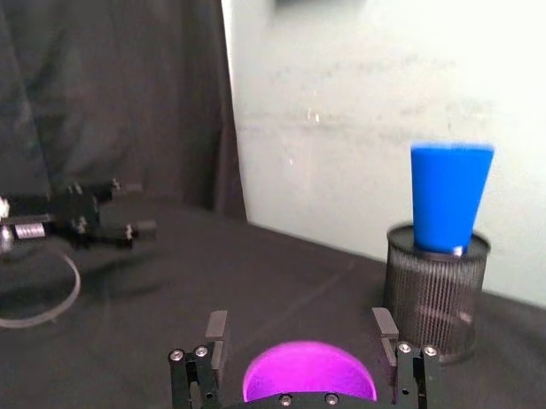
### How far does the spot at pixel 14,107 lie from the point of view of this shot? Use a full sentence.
Measured from the camera, the spot at pixel 14,107 is 651 mm away.

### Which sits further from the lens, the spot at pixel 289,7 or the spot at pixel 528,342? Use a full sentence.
Of the two, the spot at pixel 528,342 and the spot at pixel 289,7, the farther is the spot at pixel 289,7.

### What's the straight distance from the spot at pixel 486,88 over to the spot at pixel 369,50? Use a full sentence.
As the crow flies, the spot at pixel 486,88 to the spot at pixel 369,50 is 242 mm.

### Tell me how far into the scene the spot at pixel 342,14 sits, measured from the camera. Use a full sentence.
The picture puts the spot at pixel 342,14 at a depth of 739 mm.

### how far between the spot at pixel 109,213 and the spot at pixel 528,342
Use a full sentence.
Going straight from the spot at pixel 109,213 to the spot at pixel 528,342 covers 726 mm.

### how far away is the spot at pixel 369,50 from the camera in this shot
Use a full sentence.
In camera coordinates, the spot at pixel 369,50 has a depth of 716 mm.

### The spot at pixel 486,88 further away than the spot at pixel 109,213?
no

